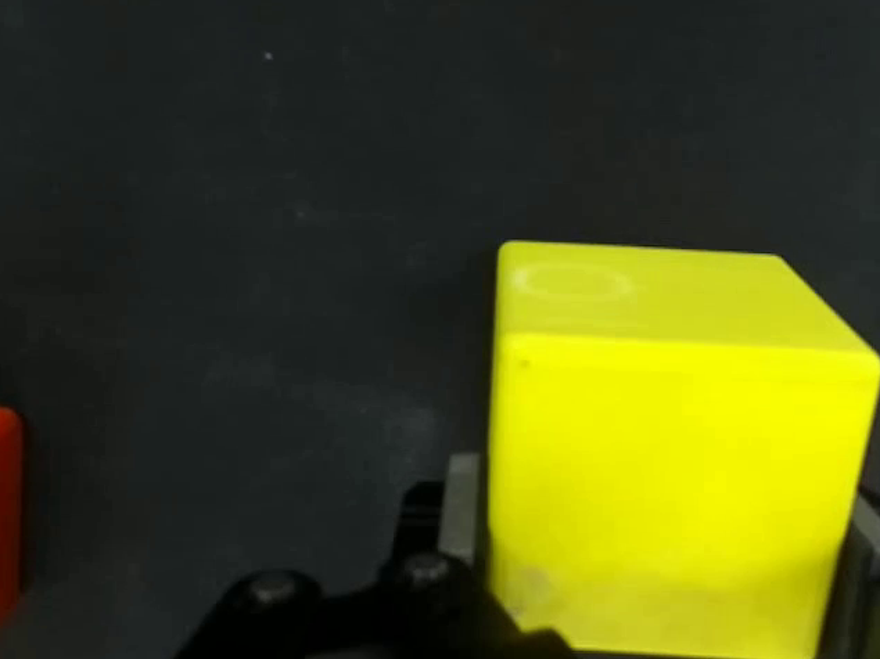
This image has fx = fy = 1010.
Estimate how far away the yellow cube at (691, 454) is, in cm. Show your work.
Physical size: about 5.2 cm
Endpoints: (487, 441), (863, 466)
Size in the image = sqrt((863 - 487)^2 + (466 - 441)^2) = 377 px
Distance = focal length * physical size / size in the image = 1010 * 5.2 / 377 = 13.9 cm
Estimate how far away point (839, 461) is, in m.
0.140
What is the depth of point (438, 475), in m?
0.216
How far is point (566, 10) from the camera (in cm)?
17.6
